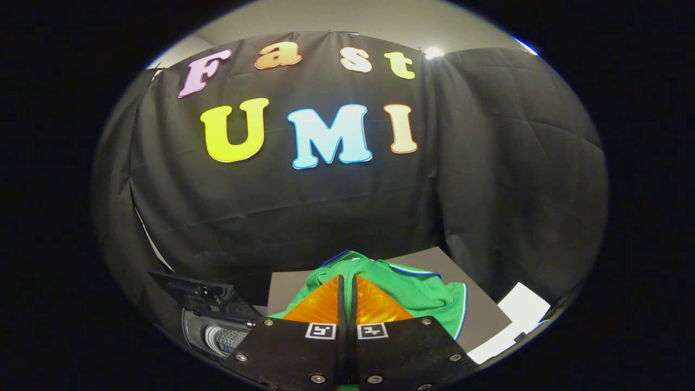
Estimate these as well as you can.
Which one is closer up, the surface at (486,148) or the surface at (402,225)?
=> The surface at (486,148)
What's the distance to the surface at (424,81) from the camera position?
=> Approximately 736 mm
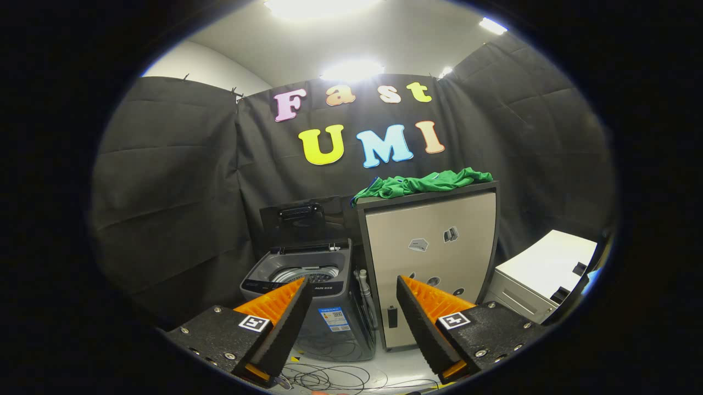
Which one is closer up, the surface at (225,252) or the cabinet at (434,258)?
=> The cabinet at (434,258)
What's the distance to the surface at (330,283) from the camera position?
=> Approximately 481 mm
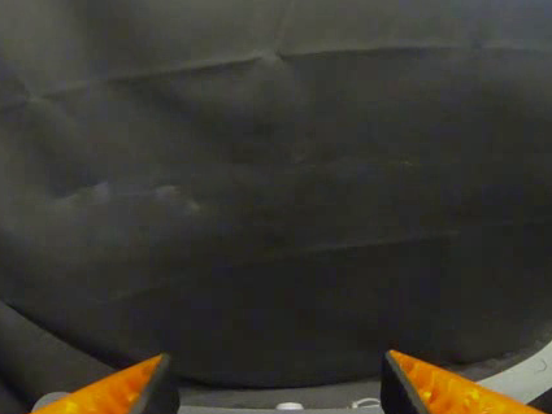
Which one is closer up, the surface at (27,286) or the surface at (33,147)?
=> The surface at (33,147)
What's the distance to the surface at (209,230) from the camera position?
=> Approximately 667 mm
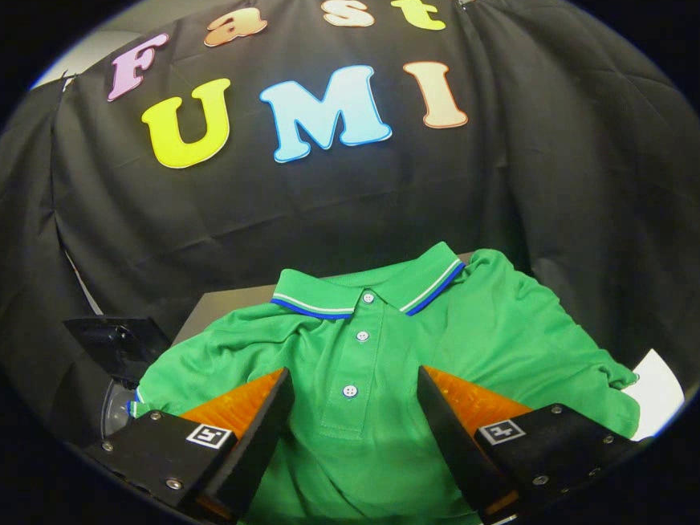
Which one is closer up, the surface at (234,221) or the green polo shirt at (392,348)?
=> The green polo shirt at (392,348)
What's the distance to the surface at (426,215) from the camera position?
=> Approximately 790 mm
